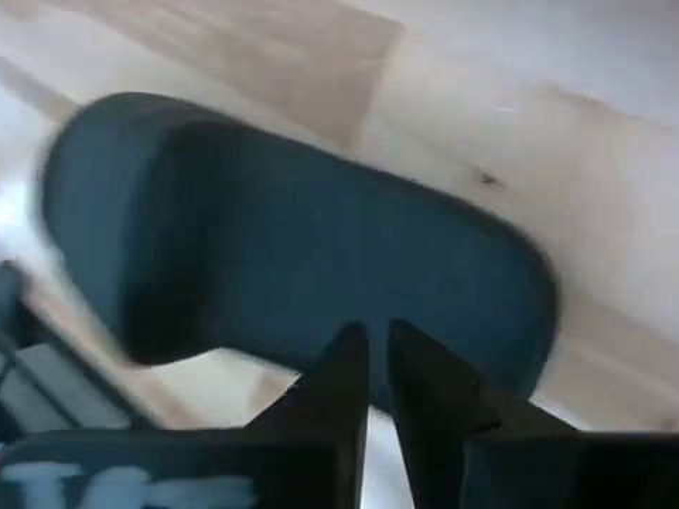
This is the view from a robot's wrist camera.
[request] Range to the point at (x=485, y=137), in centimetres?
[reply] About 15.0 centimetres from the camera.
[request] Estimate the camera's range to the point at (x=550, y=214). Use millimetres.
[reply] The camera is 145 millimetres from the point at (x=550, y=214).
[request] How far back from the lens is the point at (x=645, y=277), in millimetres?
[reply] Close to 135 millimetres.
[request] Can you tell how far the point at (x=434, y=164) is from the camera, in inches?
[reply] About 6.3 inches from the camera.
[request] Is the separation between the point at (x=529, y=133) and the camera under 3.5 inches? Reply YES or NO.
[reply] NO
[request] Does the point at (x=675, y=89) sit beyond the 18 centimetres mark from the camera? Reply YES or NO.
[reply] NO
